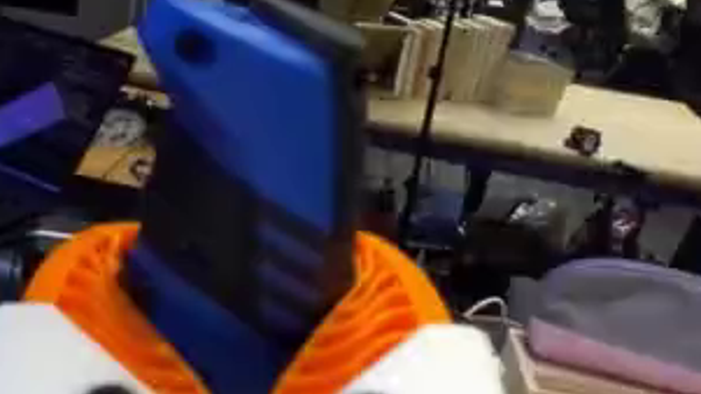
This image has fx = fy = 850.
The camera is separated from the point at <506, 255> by 2.58 m.
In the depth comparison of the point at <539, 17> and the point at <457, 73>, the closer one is the point at <457, 73>.
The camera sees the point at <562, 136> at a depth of 2.13 m.
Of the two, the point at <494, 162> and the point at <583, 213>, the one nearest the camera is the point at <494, 162>.
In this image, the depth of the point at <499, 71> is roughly 2.24 m.
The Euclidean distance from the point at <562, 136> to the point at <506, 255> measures 0.55 m.
